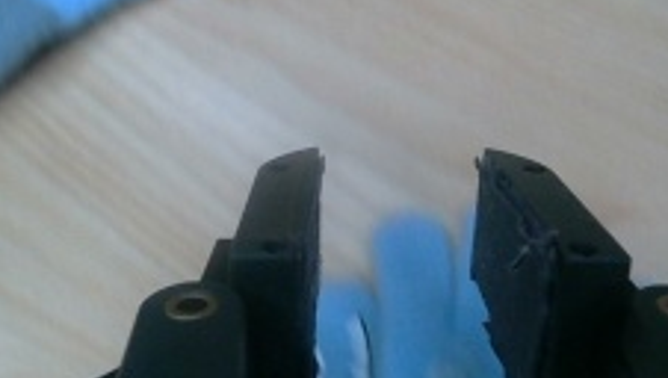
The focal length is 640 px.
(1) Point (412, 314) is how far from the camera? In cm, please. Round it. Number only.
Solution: 15
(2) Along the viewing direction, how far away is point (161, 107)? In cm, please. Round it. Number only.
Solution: 19
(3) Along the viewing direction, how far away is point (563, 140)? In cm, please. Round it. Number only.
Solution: 18
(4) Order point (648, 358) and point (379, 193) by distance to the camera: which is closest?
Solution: point (648, 358)
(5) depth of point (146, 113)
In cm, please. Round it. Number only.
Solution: 19
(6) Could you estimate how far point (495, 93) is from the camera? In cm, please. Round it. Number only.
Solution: 19
